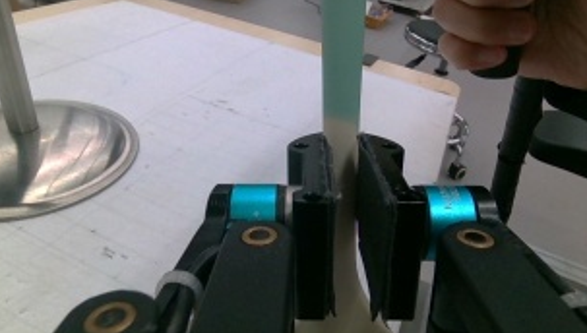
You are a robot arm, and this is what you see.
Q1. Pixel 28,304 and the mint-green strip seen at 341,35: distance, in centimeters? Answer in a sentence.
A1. The vector from pixel 28,304 to the mint-green strip seen at 341,35 has a length of 20.8 cm.

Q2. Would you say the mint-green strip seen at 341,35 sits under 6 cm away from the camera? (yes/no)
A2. No

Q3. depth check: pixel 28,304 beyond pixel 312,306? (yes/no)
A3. Yes

